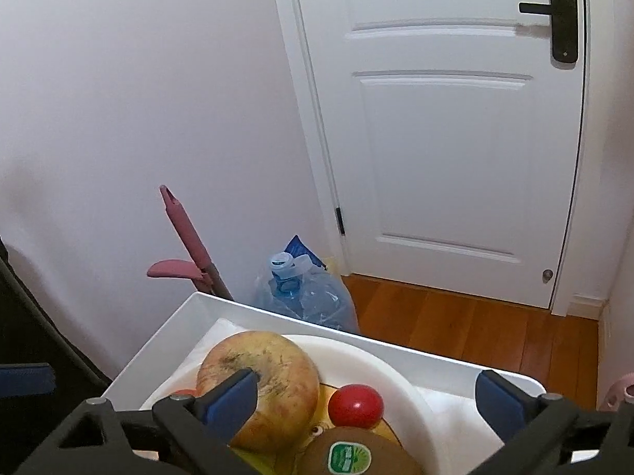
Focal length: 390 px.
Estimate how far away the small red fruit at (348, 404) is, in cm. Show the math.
True size ≈ 3.1 cm
Endpoints: (328, 403), (383, 408)
Size in the image = √((383 − 328)² + (408 − 403)²) = 55 px
Depth = focal length × true size ÷ size in the image = 390 × 3.1 ÷ 55 = 22.0 cm
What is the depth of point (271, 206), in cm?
110.8
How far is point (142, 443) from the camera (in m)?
0.076
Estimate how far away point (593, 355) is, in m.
1.075
